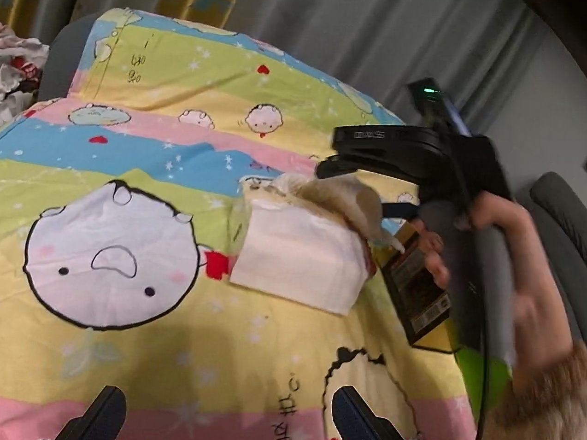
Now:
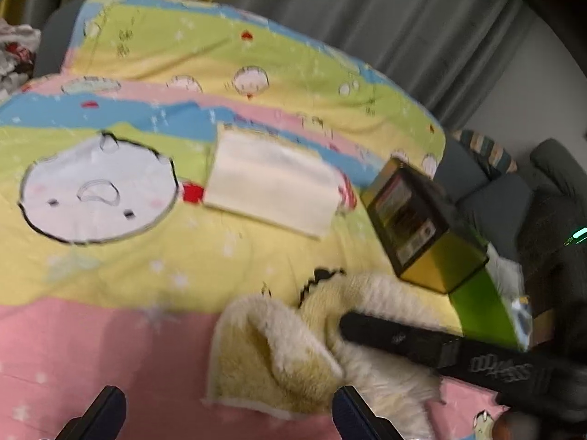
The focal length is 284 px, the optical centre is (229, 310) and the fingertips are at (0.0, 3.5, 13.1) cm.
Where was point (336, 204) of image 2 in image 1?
[361, 279]
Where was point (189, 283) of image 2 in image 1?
[218, 378]
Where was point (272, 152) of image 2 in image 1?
[302, 223]
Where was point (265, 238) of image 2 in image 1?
[290, 320]
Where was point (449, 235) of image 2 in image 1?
[463, 307]
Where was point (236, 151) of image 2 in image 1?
[267, 225]
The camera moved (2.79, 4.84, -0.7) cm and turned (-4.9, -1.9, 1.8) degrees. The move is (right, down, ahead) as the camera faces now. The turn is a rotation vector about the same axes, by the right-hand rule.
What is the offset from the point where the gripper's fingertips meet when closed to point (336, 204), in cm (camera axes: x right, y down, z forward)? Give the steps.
In image 1: (361, 279)
Lens distortion: too large to triangulate
Estimated depth ≈ 23.6 cm
Right of the camera ≈ 9.8 cm
Down from the camera ≈ -9.8 cm
From the fingertips = (right, down, depth) - fingertips = (9.8, -9.8, 23.6) - (0.0, 3.5, 13.1) = (9.8, -13.3, 10.5) cm
Between the fingers? no
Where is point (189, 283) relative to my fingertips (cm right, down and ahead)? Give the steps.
In image 1: (218, 378)
Lens distortion: small
Corrected for the turn = (218, 378) rotated by (4.9, 1.9, -1.8) degrees = (229, 353)
Shift in y = 353 - 283 = 70 px
Pixels from centre = 353 - 310 = 43 px
Depth = (focal length · move down - pixels from centre · move ahead) / shift = (284 · 4.84 - 43 · (-0.7)) / 70 = (1374.56 - (-30.1)) / 70 = 1404.66 / 70 = 20.1 cm
Right of the camera = (x - centre x) · depth / focal length = (189 - 229) · 20.1 / 284 = -2.8 cm
Down from the camera = (y - centre y) · depth / focal length = (283 - 310) · 20.1 / 284 = -1.9 cm
From the fingertips = (right, down, depth) - fingertips = (-2.8, -1.9, 20.1) - (0.0, 3.5, 13.1) = (-2.8, -5.4, 7.0) cm
Between the fingers? no
